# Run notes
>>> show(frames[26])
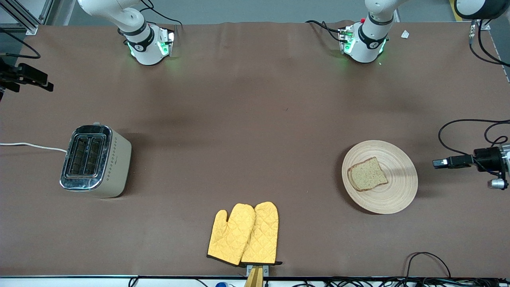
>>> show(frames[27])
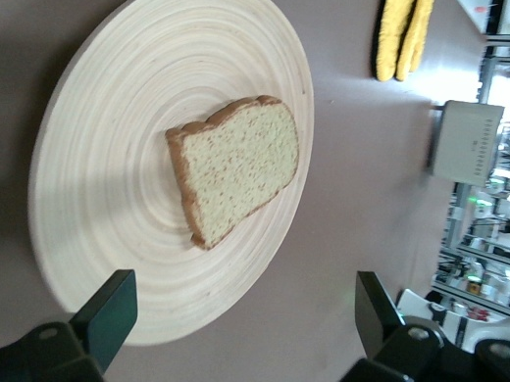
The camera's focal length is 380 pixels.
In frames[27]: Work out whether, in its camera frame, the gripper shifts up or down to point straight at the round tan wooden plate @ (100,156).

up

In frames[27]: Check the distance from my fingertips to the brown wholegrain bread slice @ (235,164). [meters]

0.200

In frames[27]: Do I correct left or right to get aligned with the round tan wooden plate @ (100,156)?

left

